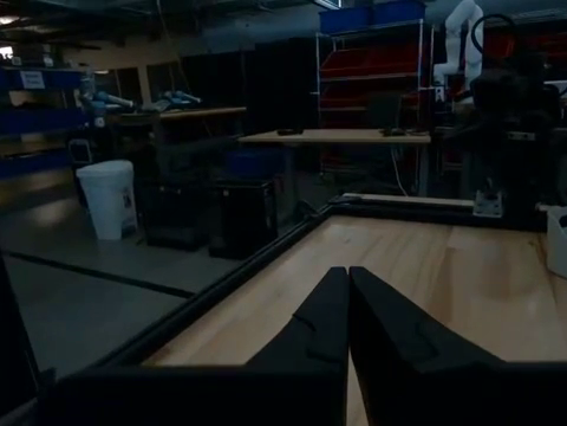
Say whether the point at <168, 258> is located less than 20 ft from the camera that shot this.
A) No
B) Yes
B) Yes
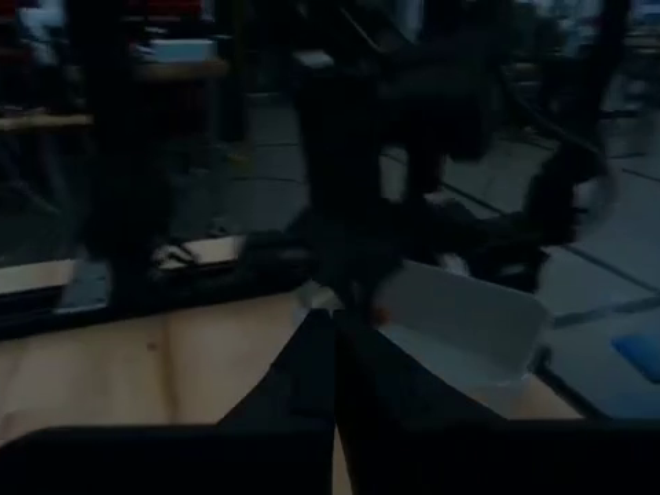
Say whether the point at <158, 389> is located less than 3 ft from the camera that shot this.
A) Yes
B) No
A) Yes
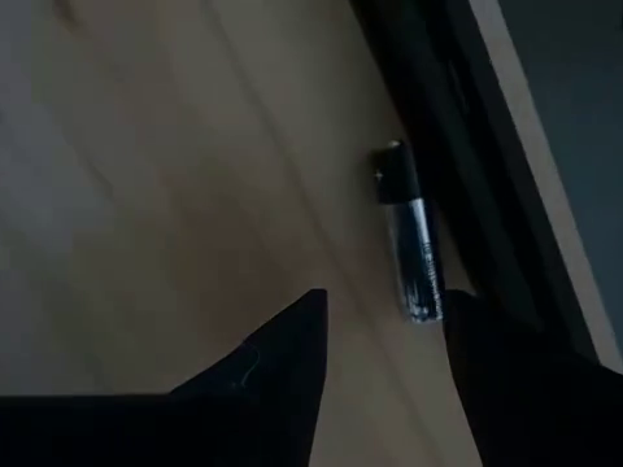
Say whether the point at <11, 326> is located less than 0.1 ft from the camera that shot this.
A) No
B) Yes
A) No
